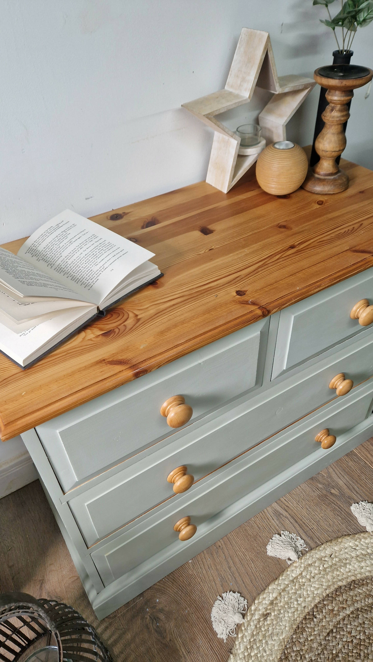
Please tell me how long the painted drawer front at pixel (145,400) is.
33 cm.
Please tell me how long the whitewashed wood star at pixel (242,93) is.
27 cm.
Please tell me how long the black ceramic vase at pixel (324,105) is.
21 cm.
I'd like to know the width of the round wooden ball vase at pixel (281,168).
9 cm.
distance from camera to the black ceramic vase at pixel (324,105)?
98 cm.
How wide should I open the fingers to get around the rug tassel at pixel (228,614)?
6 cm.
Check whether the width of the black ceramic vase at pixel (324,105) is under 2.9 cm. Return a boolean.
False
